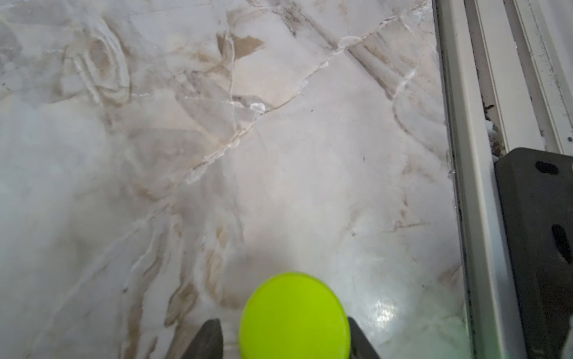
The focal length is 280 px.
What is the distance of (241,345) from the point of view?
76mm

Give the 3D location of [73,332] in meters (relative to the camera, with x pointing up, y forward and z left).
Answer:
(-0.053, 0.104, 0.079)

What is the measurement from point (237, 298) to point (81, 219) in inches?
2.98

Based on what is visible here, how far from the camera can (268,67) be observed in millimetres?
167

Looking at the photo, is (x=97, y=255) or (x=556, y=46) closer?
(x=97, y=255)

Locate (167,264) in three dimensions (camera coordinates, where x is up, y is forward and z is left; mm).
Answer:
(-33, 117, 50)

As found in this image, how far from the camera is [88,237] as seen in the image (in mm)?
119

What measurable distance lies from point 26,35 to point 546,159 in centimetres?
29.2

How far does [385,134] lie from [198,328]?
0.403 ft

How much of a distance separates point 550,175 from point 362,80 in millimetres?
100

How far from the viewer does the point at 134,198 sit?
0.128 m

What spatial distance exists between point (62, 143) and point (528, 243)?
21.5 cm

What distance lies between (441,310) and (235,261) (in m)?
0.086

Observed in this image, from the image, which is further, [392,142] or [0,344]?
[392,142]

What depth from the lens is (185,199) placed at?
129mm

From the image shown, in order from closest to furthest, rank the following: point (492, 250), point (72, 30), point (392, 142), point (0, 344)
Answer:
point (0, 344), point (492, 250), point (392, 142), point (72, 30)

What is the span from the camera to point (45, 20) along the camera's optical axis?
173 millimetres

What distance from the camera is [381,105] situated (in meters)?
0.161

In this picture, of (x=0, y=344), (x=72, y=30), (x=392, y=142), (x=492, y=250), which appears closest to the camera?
(x=0, y=344)

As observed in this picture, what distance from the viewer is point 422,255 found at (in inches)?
4.94

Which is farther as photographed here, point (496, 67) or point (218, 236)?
point (496, 67)

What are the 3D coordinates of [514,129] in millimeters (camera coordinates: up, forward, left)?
(26, 160, -127)

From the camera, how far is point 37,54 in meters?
0.161
